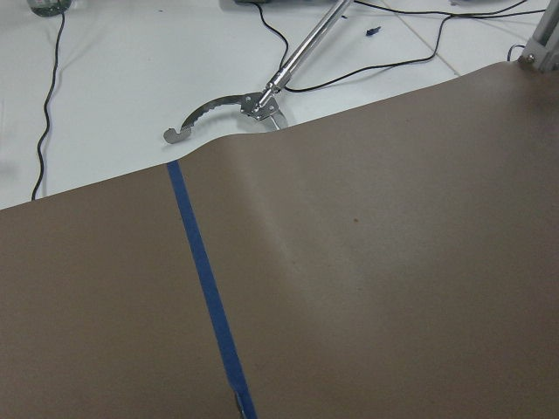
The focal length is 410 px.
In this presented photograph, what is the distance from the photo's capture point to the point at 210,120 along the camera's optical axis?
531 millimetres

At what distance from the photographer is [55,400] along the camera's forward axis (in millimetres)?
246

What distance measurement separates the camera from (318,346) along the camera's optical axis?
0.260 m

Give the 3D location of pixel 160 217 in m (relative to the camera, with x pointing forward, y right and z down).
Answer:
(0.321, -0.094, 0.005)

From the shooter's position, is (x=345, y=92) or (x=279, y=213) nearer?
(x=279, y=213)

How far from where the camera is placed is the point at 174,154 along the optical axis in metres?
0.505

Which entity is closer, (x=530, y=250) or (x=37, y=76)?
(x=530, y=250)

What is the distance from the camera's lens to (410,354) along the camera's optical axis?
0.839 feet

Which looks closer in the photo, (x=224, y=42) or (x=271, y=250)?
(x=271, y=250)

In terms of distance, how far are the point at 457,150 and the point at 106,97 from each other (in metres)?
0.466

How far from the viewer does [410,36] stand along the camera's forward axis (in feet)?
2.081

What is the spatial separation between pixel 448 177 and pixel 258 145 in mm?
163

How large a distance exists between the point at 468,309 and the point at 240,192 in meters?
0.188

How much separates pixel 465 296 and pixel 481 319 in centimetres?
1.8

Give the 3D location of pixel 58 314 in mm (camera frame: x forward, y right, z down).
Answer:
(278, -151, 71)

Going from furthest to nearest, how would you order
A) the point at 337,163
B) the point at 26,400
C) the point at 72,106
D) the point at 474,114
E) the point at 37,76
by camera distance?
1. the point at 37,76
2. the point at 72,106
3. the point at 474,114
4. the point at 337,163
5. the point at 26,400

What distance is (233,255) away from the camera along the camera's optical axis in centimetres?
29.9

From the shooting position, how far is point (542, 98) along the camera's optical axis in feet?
1.268

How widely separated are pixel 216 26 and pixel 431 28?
346 millimetres

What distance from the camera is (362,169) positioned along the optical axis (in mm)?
343

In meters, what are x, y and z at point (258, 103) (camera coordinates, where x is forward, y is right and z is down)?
(0.517, -0.028, -0.138)

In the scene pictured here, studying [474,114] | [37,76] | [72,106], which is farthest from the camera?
[37,76]

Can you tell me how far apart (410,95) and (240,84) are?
0.878 ft
